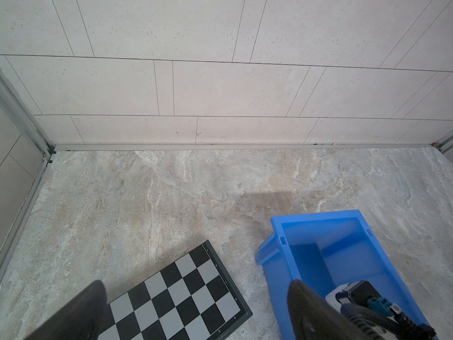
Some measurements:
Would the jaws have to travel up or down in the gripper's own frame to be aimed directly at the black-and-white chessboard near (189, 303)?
Down.
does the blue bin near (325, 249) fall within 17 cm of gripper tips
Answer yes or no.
No.
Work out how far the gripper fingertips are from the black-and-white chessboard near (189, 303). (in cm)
About 22.3 cm.
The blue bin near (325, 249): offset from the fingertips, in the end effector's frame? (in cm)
Right by 24.4 cm / down by 20.2 cm / forward by 20.5 cm.
